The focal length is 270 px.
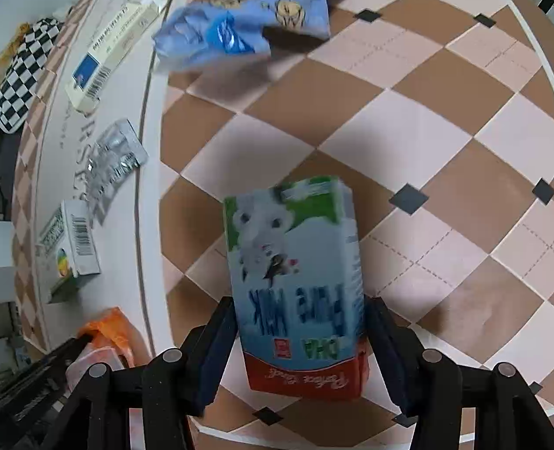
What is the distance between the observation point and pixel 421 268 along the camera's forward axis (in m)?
0.100

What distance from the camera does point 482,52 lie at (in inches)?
3.53

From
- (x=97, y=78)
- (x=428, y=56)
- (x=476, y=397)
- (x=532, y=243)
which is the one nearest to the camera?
(x=476, y=397)

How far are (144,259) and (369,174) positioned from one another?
0.132 meters

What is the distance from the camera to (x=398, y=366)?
0.061 meters

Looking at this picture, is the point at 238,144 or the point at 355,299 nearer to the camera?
the point at 355,299

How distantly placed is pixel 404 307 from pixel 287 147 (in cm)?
8.9

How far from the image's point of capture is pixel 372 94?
0.111 meters

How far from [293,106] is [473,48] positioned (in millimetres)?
108

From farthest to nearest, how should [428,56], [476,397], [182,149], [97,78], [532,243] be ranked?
[97,78] > [182,149] > [428,56] > [532,243] > [476,397]

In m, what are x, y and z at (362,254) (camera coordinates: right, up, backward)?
(0.036, -0.012, -0.109)

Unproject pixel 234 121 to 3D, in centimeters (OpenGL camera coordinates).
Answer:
(-2.3, 5.4, -13.3)

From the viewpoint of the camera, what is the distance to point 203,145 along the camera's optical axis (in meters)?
0.137

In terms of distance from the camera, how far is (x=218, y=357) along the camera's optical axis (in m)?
0.080

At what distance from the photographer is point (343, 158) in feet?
0.374

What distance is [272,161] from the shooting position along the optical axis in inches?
4.89

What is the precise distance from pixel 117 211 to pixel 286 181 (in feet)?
0.384

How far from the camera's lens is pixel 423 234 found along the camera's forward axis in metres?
0.100

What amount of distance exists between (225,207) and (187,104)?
0.278 ft

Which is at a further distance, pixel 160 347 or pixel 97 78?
pixel 97 78

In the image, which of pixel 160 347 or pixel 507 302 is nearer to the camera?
pixel 507 302

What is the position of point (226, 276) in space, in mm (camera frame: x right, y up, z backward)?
(-25, -25, -129)
